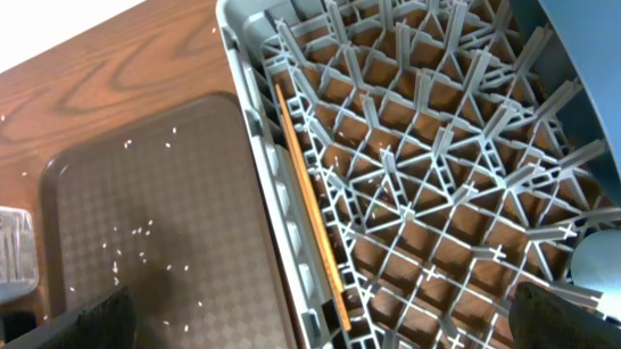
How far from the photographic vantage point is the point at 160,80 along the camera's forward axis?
1.649 feet

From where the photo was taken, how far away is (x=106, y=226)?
475 mm

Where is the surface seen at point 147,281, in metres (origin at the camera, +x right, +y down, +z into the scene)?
(-0.195, 0.128, 0.446)

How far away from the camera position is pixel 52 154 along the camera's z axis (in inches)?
20.65

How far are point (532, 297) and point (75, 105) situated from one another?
603 mm

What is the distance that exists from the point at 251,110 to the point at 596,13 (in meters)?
0.26

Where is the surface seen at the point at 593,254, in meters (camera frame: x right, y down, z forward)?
(0.238, 0.067, 0.299)

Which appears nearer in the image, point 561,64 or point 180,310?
point 561,64

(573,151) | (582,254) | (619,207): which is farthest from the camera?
(573,151)

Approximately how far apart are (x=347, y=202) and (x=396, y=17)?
22.1 cm

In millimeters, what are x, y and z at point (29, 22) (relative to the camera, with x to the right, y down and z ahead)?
(-383, -208, 515)

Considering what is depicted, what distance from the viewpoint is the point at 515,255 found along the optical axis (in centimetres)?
34.8

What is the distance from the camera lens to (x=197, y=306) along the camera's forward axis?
42.4 cm

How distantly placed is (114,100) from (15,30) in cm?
16.7

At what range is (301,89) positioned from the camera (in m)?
0.39

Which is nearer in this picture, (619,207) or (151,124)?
(619,207)

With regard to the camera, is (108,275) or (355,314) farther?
(108,275)

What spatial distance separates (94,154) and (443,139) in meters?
0.44

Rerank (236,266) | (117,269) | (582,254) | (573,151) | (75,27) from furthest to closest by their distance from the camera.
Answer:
(75,27) > (117,269) > (236,266) > (573,151) > (582,254)

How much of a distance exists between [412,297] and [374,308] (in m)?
0.04

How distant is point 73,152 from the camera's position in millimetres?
511

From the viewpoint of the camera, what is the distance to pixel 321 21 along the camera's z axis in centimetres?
44.0

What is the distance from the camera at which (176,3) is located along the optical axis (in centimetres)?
52.1
